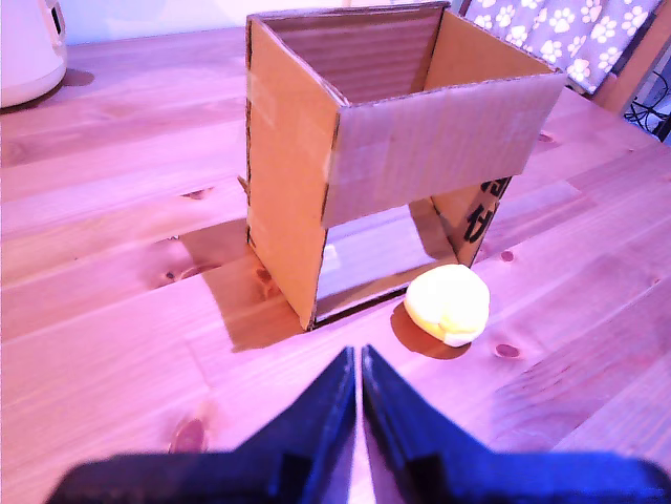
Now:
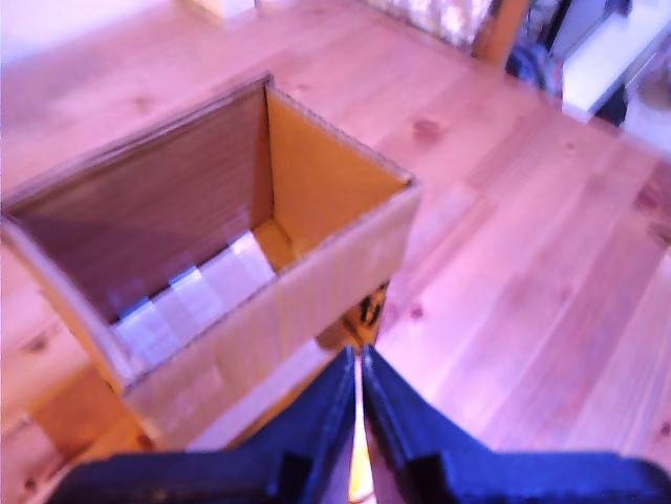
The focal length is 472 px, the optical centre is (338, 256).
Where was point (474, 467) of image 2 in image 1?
on the gripper
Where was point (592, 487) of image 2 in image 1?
on the gripper
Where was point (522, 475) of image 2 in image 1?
on the gripper
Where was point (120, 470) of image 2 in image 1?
on the gripper
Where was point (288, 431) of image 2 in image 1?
on the gripper
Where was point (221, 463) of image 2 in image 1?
on the gripper
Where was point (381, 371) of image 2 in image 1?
on the gripper
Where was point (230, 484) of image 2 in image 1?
on the gripper
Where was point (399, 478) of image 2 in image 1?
on the gripper
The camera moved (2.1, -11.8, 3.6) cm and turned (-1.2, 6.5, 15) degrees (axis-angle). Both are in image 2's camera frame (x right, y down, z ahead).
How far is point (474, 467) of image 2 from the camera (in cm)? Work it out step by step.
Match in image 1: it moves with the camera, so can't triangulate
Depth by eye: about 5.4 cm
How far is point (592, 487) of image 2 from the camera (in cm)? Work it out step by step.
Match in image 1: it moves with the camera, so can't triangulate
Depth by eye: about 5.4 cm
